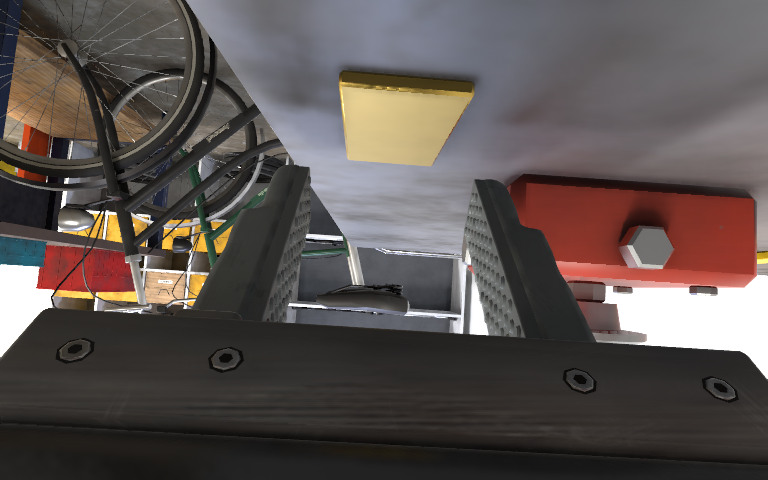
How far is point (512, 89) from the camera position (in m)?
0.122

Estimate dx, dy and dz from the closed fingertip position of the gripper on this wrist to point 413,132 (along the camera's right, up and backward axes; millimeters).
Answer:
(7, 19, 16)

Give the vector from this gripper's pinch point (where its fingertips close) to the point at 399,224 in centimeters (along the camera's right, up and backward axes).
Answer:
(1.0, -0.1, -22.8)

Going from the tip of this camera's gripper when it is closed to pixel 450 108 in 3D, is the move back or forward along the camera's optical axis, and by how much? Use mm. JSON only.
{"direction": "back", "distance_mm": 37}

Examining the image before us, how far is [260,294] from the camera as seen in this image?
0.103 meters

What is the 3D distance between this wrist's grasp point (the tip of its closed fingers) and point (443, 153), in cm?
3.3

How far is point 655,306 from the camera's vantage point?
1.198 m

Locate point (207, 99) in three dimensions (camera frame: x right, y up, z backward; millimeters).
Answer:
(-498, 396, -1416)

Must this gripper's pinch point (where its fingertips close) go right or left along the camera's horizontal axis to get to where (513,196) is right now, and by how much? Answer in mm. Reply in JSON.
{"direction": "right", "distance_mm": 50}

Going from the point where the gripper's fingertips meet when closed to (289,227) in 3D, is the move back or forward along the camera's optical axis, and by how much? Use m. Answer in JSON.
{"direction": "back", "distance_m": 0.038}

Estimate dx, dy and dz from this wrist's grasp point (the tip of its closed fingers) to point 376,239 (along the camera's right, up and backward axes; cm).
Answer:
(-1.0, -1.3, -36.2)

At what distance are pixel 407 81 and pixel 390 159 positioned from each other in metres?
0.064

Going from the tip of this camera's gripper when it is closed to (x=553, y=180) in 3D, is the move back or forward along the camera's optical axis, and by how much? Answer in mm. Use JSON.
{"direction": "forward", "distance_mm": 38}

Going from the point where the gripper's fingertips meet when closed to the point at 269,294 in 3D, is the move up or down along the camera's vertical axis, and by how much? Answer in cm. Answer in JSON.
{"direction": "down", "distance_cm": 2.4}

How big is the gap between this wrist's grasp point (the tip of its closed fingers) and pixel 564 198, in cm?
7.7

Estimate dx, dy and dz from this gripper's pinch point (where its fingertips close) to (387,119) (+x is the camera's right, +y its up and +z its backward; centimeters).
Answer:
(-0.1, 2.0, 2.5)

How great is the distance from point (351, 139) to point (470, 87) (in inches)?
2.03

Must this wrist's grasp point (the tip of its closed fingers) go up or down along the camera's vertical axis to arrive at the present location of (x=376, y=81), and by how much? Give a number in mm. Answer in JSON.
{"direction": "up", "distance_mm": 24}

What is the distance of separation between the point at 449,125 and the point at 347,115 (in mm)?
28

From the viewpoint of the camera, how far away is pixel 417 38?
0.101 meters
